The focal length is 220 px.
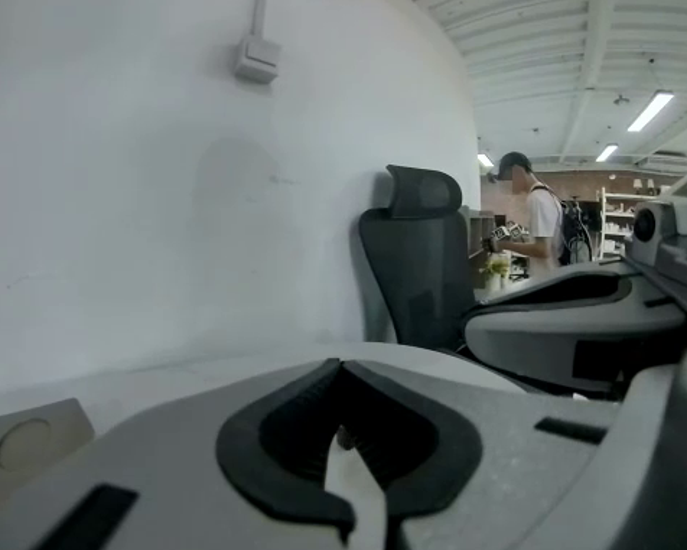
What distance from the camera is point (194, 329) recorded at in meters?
0.35

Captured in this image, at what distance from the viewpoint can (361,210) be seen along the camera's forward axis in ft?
2.03

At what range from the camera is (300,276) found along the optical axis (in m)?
0.50

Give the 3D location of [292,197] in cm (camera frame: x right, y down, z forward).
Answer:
(-11.5, -17.3, 45.4)

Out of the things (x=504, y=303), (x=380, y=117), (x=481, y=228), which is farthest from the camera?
(x=481, y=228)

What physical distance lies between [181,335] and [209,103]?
0.43m

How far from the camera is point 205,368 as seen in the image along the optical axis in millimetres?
313

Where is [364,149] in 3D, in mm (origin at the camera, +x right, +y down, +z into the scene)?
(65, -381, 591)

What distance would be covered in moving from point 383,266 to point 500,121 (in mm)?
4388

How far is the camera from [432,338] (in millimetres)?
711

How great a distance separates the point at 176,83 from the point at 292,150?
0.893 feet

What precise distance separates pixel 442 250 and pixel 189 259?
755mm

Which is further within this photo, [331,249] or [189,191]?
[331,249]

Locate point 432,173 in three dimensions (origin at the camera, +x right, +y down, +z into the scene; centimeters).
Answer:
(32.0, -35.8, 69.2)

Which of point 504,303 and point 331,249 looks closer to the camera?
point 504,303

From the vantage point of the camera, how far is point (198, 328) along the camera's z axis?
35.5 cm

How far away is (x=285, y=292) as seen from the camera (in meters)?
0.48

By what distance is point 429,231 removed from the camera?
2.333 feet

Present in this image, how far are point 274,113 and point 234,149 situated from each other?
5.15 inches

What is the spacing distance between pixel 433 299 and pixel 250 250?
0.60 metres

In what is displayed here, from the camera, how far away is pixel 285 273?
47.2 cm

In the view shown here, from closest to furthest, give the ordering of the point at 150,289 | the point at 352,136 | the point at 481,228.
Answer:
the point at 150,289 → the point at 352,136 → the point at 481,228

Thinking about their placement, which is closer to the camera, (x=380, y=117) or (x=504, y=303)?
(x=504, y=303)
